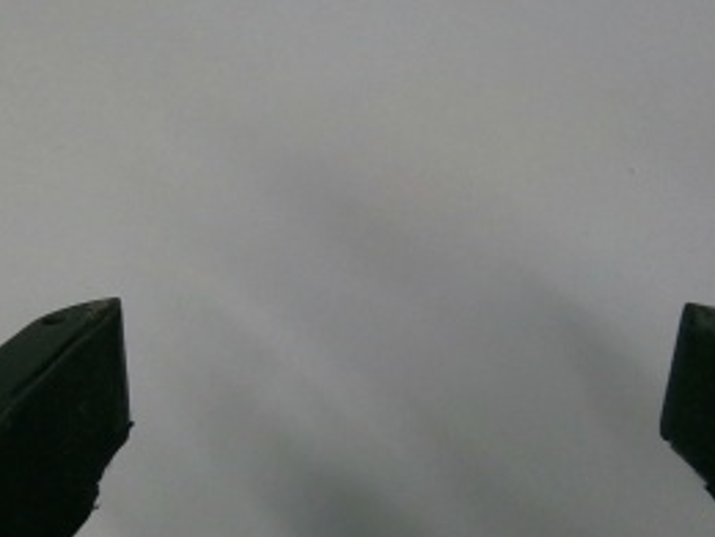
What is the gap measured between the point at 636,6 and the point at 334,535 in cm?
20.0

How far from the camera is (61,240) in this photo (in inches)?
6.43

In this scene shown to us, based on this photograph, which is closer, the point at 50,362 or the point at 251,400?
the point at 50,362

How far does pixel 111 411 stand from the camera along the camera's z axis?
0.08 metres

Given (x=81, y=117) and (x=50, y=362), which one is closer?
(x=50, y=362)

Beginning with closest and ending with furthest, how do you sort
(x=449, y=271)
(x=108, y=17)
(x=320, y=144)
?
1. (x=449, y=271)
2. (x=320, y=144)
3. (x=108, y=17)

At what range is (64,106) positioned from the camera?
0.618ft

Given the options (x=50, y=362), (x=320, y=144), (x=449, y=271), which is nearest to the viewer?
(x=50, y=362)

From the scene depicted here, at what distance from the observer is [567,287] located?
0.16m

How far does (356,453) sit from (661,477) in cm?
6.8

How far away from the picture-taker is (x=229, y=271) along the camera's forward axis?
0.16 meters

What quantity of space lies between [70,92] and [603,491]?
191mm

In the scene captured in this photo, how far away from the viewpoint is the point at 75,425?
7.3 centimetres

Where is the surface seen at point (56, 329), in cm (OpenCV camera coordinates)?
(-4.0, 0.8, 7.8)

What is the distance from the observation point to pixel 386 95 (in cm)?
19.1

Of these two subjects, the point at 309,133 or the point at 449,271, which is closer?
the point at 449,271

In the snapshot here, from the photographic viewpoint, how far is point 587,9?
212mm

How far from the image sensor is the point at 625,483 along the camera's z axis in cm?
13.3

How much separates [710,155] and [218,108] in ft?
0.49

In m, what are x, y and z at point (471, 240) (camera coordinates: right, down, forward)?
(0.031, -0.007, 0.165)

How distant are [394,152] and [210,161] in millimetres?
55

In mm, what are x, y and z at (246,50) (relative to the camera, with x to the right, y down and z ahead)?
(-38, -73, 201)

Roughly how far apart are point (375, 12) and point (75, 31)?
0.10m
